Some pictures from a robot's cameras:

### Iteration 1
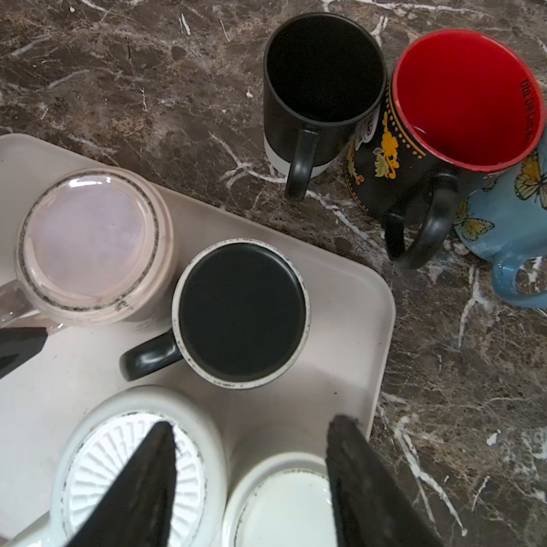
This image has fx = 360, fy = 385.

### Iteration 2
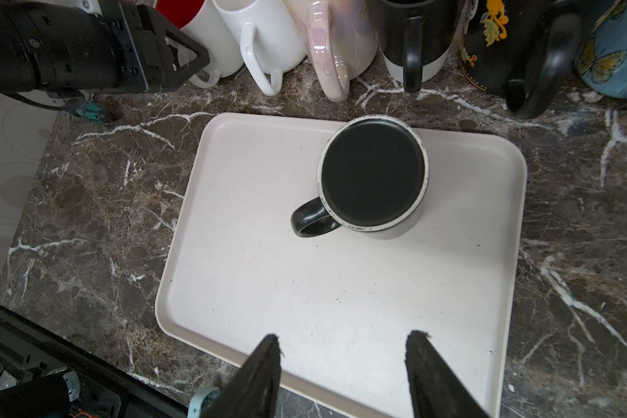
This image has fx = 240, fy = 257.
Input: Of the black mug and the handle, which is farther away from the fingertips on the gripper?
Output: The black mug
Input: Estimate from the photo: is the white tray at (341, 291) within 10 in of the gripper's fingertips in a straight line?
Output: Yes
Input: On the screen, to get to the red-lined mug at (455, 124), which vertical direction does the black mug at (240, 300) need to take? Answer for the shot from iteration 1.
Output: Up
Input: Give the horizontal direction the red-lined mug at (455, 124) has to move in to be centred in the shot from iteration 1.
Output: Left
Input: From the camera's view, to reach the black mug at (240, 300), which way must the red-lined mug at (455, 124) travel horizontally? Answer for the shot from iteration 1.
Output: Left
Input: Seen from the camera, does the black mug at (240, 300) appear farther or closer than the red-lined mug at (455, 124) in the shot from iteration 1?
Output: Closer
